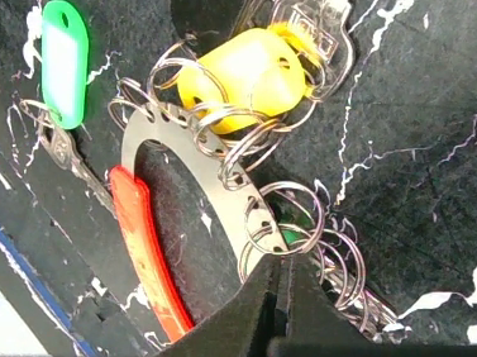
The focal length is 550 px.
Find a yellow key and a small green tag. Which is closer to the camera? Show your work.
Yellow key: pixel (256, 67), depth ≈ 13.8 cm
Small green tag: pixel (66, 46), depth ≈ 18.8 cm
Depths: 13.8 < 18.8
Closer: yellow key
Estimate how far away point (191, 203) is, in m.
0.19
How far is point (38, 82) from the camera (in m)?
0.21
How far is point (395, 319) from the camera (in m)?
0.16
